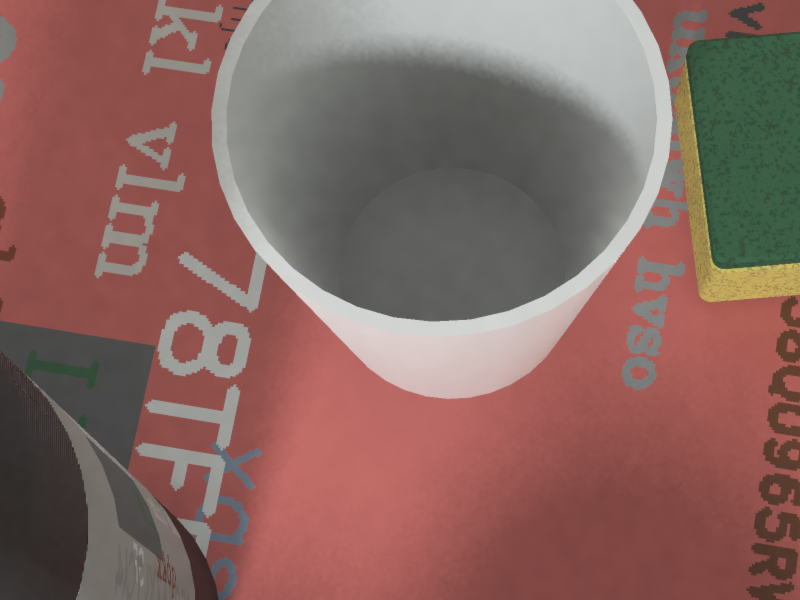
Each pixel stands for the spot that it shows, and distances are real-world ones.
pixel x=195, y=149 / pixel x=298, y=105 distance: 83 mm.
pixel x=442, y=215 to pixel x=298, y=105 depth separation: 63 mm.
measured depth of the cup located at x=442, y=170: 461 mm.
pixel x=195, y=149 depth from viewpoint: 470 mm.
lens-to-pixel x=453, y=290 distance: 452 mm.
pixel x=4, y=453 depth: 252 mm.
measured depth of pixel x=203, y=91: 475 mm.
